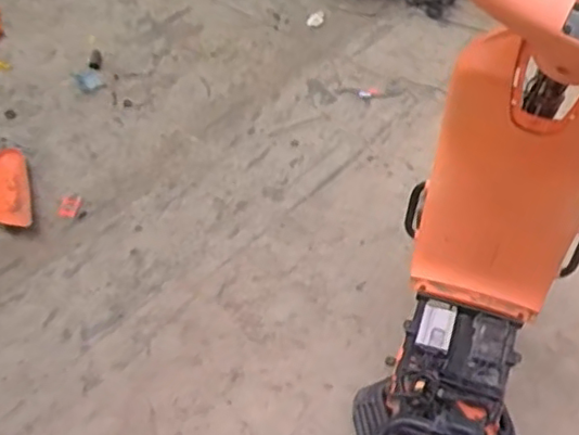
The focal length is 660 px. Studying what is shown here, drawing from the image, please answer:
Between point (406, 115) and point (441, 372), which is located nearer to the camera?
point (441, 372)

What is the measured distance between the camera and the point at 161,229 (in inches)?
68.28

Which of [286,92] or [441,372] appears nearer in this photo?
[441,372]

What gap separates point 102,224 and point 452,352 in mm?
946

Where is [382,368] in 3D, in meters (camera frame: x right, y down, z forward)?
(0.226, 0.367, 1.568)

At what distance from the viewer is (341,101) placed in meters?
2.100

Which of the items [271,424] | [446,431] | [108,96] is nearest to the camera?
[446,431]

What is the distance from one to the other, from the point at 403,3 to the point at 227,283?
1.316m

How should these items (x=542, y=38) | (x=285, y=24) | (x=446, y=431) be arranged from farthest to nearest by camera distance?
1. (x=285, y=24)
2. (x=446, y=431)
3. (x=542, y=38)

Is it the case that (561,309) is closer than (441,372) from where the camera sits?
No

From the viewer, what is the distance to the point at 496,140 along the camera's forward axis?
0.992 metres

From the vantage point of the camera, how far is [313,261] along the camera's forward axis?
5.705 feet

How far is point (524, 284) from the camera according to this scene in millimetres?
1264

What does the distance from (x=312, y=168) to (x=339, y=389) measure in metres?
0.678

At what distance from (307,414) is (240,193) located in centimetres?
65.4

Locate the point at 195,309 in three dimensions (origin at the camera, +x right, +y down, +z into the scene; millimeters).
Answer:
(-225, 226, 1621)

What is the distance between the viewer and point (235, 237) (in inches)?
69.19

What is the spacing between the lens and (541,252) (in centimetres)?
120.2

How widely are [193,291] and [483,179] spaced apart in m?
0.833

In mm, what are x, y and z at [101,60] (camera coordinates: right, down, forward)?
(-549, -460, 2040)

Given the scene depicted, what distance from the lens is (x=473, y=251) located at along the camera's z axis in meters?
1.260

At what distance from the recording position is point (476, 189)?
45.08 inches

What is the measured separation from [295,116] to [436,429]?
4.352 ft
